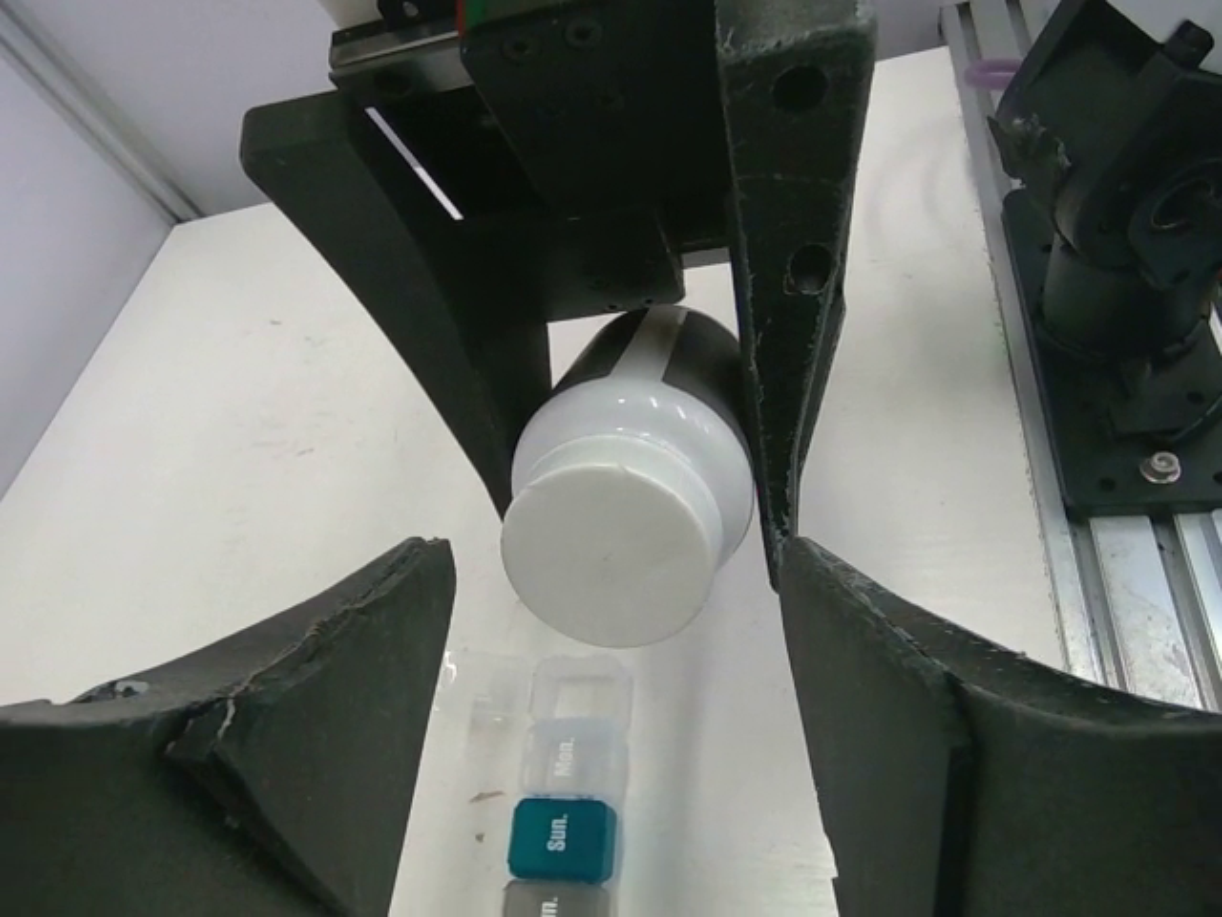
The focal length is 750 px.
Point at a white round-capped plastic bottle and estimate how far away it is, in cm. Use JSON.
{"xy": [634, 491], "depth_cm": 13.0}
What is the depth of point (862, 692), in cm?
9.7
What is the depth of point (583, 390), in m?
0.146
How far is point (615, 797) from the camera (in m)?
0.297
